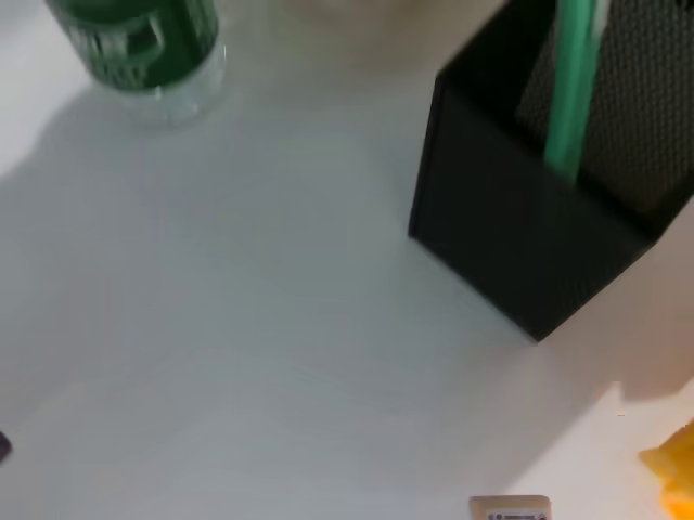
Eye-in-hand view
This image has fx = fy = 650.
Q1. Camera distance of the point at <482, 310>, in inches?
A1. Around 10.7 in

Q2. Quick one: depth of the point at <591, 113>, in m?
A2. Around 0.244 m

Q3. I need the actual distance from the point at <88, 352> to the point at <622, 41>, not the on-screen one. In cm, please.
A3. Around 22.7 cm

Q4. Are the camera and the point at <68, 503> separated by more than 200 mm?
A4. Yes

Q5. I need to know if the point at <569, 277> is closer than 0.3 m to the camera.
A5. Yes

